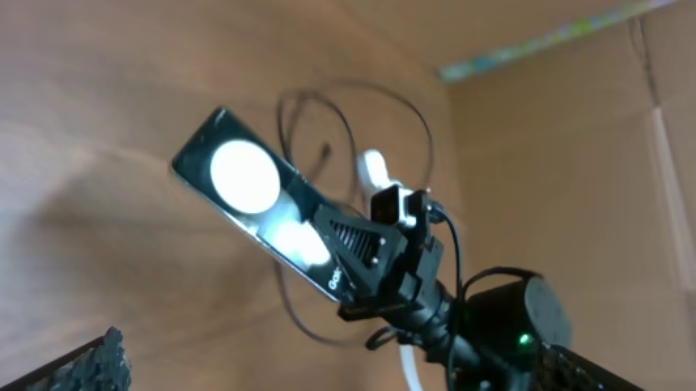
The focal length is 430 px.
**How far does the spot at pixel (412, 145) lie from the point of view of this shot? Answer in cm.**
Around 96.0 cm.

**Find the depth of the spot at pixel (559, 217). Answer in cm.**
Close to 100.2 cm.

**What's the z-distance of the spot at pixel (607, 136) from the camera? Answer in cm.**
96.1 cm from the camera.

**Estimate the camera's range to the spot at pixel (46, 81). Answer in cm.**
About 38.4 cm from the camera.

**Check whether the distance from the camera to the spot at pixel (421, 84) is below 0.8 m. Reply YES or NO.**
NO

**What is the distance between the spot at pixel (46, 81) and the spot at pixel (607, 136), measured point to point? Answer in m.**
Around 1.031 m, point to point.

